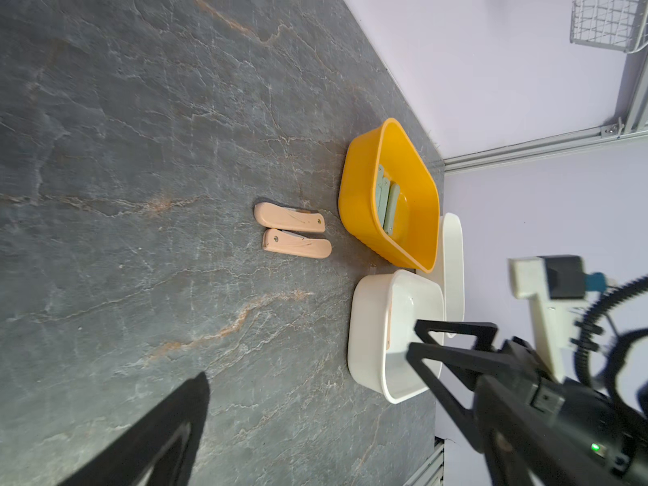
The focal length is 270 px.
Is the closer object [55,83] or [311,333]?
[55,83]

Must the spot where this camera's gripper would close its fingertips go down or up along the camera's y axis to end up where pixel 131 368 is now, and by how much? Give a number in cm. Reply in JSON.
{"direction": "down", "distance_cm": 3.1}

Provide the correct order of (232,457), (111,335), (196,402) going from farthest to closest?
(232,457), (111,335), (196,402)

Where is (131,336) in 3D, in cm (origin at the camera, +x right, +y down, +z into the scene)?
(-13.1, 6.0, 19.2)

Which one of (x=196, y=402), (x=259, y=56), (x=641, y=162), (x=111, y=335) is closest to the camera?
(x=196, y=402)

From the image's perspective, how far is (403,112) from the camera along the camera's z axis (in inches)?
22.32

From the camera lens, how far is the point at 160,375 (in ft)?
0.672

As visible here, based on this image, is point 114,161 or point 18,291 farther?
point 114,161

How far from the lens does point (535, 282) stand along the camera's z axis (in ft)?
0.650

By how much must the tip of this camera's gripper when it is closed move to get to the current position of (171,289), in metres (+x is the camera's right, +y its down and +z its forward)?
(-0.119, -0.016, 0.115)

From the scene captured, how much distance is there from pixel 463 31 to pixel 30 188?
601 mm

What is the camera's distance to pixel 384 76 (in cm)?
50.1

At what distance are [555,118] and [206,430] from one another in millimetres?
863

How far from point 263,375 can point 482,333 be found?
216 mm

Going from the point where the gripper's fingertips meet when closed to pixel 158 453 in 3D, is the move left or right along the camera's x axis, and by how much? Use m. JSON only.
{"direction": "left", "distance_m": 0.047}

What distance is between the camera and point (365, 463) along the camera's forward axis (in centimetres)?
41.3

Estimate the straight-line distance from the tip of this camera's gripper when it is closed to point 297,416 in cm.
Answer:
25.2

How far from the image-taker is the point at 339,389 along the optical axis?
1.211 ft

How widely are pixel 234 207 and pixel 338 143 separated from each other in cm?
19.5

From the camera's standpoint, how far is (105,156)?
7.21 inches

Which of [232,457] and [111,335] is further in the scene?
[232,457]

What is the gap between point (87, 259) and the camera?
0.175 metres

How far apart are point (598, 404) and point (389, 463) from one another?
0.396 m

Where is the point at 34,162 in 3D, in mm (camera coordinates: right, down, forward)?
(-163, -43, 159)

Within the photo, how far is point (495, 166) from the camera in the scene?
76.4 centimetres

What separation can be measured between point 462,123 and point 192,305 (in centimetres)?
72.1

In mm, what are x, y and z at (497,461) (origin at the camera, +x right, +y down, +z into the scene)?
(53, 62, 82)
